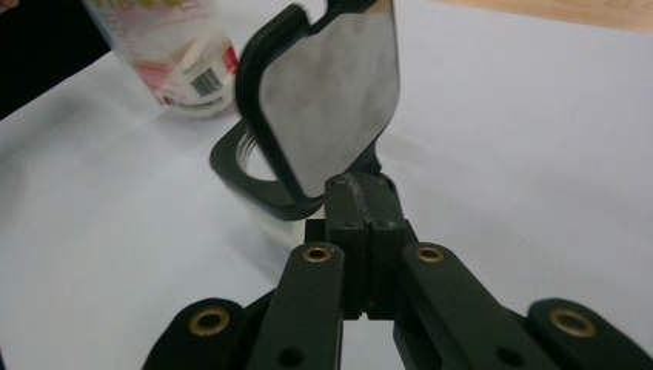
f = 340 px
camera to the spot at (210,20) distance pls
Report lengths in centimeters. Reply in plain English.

The estimated depth of the spot at (210,20) from the camera is 27.9 cm.

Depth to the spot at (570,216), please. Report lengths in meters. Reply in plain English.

Seen from the camera, the spot at (570,216) lies at a depth of 0.200 m.

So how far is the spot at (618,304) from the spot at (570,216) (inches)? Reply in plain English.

distance from the spot at (618,304) to the spot at (570,216) is roughly 2.0 in

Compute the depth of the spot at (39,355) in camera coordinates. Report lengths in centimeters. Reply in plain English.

The range from the camera to the spot at (39,355) is 23.5 cm.

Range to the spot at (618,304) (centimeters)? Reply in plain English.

Relative to the camera, the spot at (618,304) sits at a depth of 16.9 cm.

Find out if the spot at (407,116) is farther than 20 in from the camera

no

